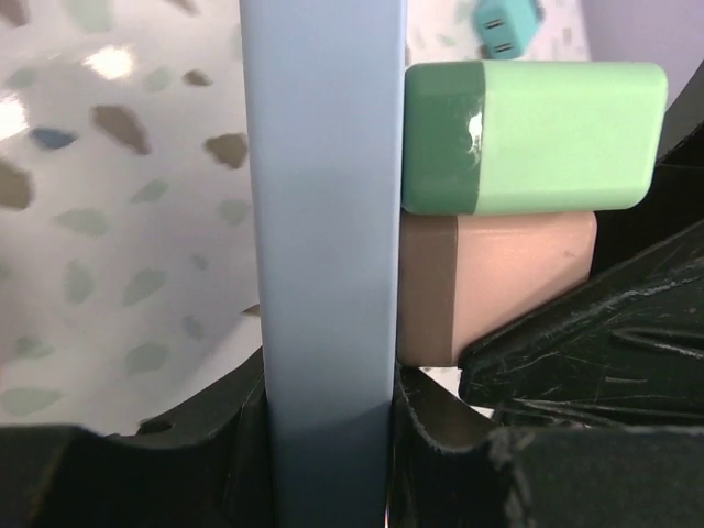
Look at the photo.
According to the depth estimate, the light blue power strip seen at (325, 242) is 7.5 cm from the camera.
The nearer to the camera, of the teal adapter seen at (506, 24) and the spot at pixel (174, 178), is the spot at pixel (174, 178).
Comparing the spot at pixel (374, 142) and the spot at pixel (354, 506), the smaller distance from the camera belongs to the spot at pixel (374, 142).
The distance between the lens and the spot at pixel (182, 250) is 16.4 cm.
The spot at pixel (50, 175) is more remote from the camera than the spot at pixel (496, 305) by 3.7 cm.
